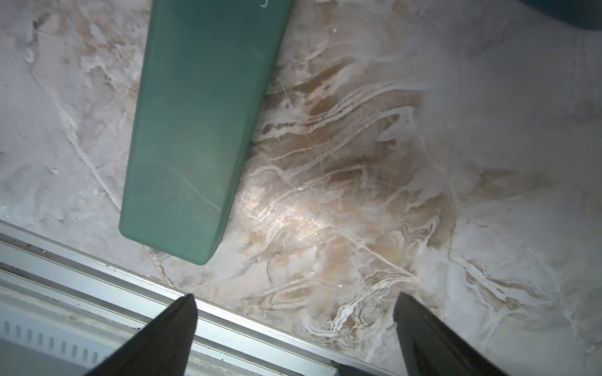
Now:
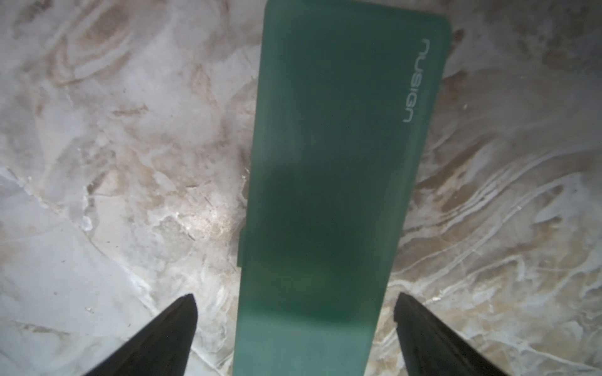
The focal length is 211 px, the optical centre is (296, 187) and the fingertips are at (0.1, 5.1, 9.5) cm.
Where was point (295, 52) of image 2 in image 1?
out of view
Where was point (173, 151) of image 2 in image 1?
[107, 8]
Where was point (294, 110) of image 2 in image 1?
out of view
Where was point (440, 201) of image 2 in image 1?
[310, 105]
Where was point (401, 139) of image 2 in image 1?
[260, 23]
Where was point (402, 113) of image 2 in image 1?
[263, 2]
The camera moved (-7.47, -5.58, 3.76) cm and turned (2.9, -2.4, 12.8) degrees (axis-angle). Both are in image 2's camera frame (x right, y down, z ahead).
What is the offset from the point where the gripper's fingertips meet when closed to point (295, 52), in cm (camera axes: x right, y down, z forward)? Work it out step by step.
Same point in image 1: out of view, so can't triangulate
Depth by eye: about 7.9 cm
Right of the camera: about 0.0 cm
Down from the camera: about -4.7 cm
From the fingertips = (right, down, depth) - fingertips = (0.0, -4.7, 7.9) - (0.1, 5.1, 9.5) = (-0.1, -9.8, -1.6) cm
Is that point where the fingertips would close? no
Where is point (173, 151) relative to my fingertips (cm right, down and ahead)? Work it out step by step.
Same point in image 1: (107, 8)
Lens distortion: small, but non-square pixels can throw off triangulation
Depth by eye: about 11.3 cm
Right of the camera = (x - centre x) * depth / focal length = (173 - 296) * 11.3 / 211 = -6.6 cm
Down from the camera = (y - centre y) * depth / focal length = (151 - 187) * 11.3 / 211 = -1.9 cm
From the fingertips = (right, down, depth) - fingertips = (-6.6, -1.9, 11.3) - (0.1, 5.1, 9.5) = (-6.7, -7.0, 1.8) cm
Is that point where the fingertips would close? no
